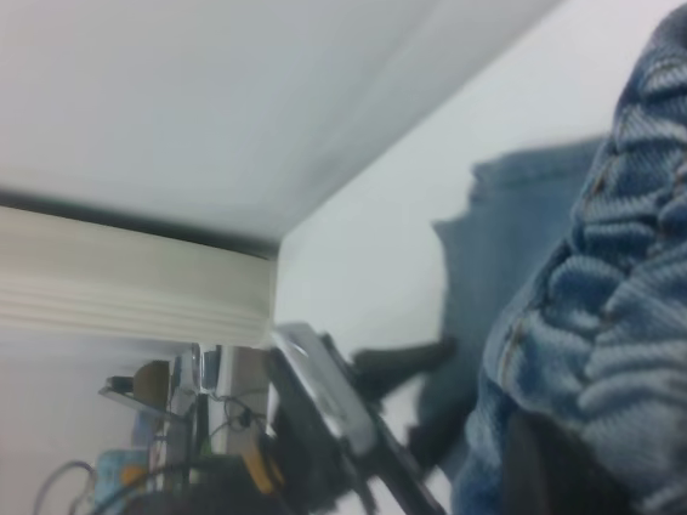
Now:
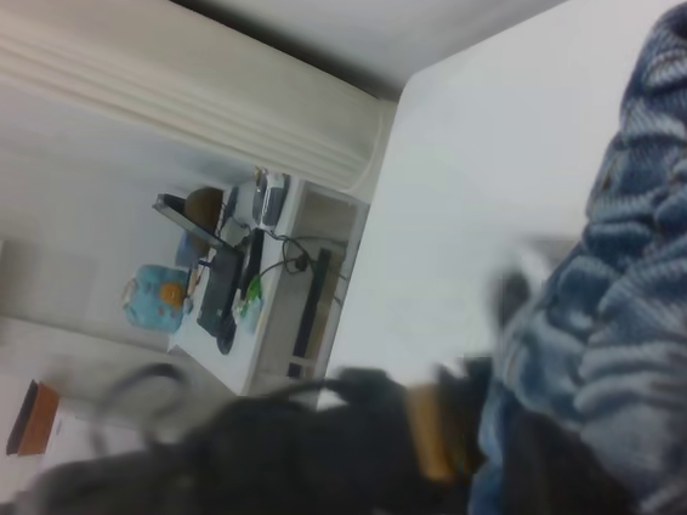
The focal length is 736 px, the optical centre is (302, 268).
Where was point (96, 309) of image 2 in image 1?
[60, 508]
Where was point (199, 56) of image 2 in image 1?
[96, 258]
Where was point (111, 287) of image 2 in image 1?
[72, 482]
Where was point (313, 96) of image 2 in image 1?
[207, 271]
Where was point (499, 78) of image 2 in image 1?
[340, 234]
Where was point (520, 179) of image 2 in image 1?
[366, 317]
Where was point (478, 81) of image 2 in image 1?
[328, 239]
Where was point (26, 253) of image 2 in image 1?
out of view
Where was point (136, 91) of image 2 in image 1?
[43, 300]
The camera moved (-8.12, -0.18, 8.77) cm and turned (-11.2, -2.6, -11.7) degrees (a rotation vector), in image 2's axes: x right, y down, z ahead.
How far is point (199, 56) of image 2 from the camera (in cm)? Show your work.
Same point in image 1: (96, 258)
Lens distortion: small
With the camera's turn undone = (96, 258) rotated by (11.2, 2.6, 11.7) degrees = (148, 74)
Disparity in x = 148 - 199 = -51 px
Pixels from centre = 148 - 302 = -154 px
Depth = (focal length × move right - pixels from centre × move ahead) / disparity = (736 × (-8.12) - (-154) × 8.77) / (-51) = (-5976.32 - (-1350.58)) / (-51) = -4625.74 / (-51) = 90.7 cm
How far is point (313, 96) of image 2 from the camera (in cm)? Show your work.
Same point in image 1: (207, 271)
Lens distortion: small
With the camera's turn undone = (207, 271) rotated by (11.2, 2.6, 11.7) degrees = (255, 110)
Disparity in x = 255 - 313 = -58 px
Pixels from centre = 255 - 302 = -47 px
Depth = (focal length × move right - pixels from centre × move ahead) / disparity = (736 × (-8.12) - (-47) × 8.77) / (-58) = (-5976.32 - (-412.19)) / (-58) = -5564.13 / (-58) = 95.9 cm
